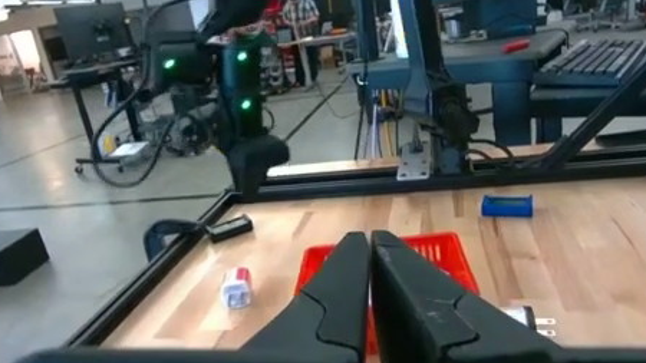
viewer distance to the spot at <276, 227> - 0.675 meters
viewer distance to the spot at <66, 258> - 2.670 meters
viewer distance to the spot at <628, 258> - 0.464 meters
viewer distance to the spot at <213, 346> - 0.447 meters
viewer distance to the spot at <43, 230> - 3.121 meters
